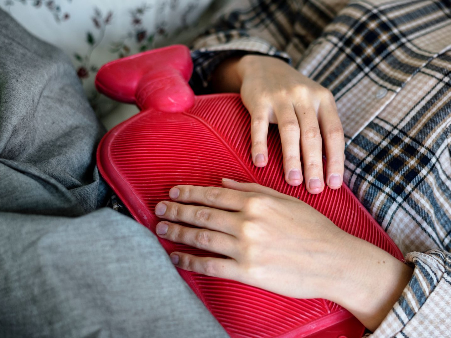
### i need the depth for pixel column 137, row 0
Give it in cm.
52

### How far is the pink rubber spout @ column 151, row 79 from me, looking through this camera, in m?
0.39

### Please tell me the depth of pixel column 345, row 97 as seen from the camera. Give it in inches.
18

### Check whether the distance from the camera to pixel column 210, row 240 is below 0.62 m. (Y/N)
Y

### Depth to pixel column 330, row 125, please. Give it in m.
0.38

